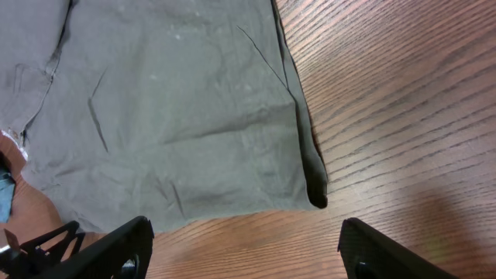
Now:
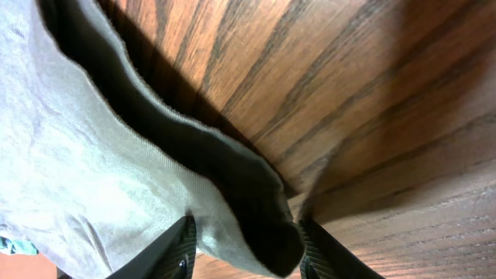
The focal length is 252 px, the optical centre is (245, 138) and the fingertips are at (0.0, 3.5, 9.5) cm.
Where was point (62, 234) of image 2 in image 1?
[132, 187]
